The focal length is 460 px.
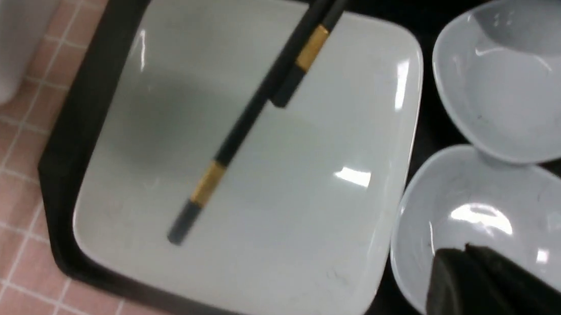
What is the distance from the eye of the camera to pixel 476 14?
35.9 centimetres

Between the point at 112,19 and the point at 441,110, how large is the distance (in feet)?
0.943

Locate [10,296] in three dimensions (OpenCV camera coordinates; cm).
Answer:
(-21.4, 11.1, 37.3)

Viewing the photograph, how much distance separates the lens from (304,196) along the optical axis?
36.2cm

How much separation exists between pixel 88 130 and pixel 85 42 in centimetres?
9.1

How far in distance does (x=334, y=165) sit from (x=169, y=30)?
0.186 meters

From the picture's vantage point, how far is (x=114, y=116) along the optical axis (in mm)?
390

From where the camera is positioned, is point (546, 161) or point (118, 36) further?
point (118, 36)

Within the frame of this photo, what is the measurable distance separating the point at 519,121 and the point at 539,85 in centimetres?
3.4

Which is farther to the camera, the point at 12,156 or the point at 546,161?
the point at 12,156

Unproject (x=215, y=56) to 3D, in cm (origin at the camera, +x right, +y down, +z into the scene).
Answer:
(-5.6, -8.7, 39.8)

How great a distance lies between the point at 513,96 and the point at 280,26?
0.647 ft

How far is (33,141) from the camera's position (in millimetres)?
403

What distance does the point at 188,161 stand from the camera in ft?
1.249

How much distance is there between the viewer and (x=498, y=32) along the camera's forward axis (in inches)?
14.29

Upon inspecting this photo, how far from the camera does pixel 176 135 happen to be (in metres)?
0.387

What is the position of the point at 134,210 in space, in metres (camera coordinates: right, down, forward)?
(-0.117, 0.042, 0.373)

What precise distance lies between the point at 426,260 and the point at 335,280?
69 mm

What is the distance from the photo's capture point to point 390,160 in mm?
357

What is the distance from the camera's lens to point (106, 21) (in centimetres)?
40.4
